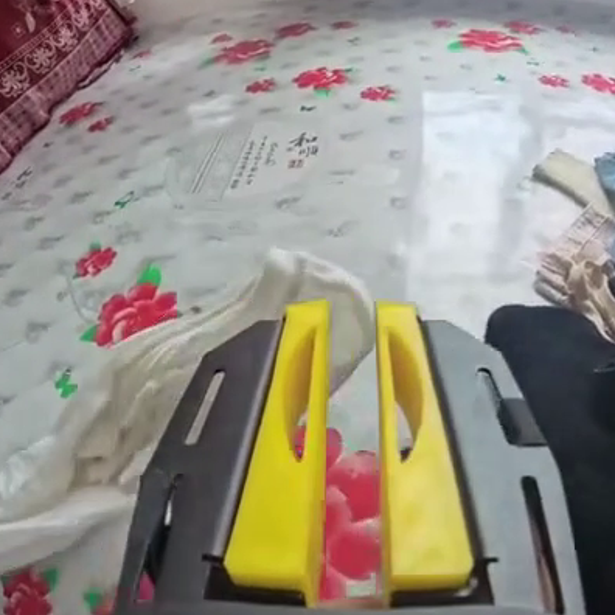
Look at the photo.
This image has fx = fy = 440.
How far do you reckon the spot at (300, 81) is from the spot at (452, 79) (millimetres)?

Straight line: 409 millimetres.

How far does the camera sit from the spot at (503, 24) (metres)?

Close to 1.270 metres.

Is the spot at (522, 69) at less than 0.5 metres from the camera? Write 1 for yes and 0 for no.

0

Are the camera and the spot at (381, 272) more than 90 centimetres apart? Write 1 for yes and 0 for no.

0

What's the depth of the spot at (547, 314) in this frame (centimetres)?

About 49.2 centimetres.

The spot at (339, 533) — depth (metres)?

Around 0.425 metres.

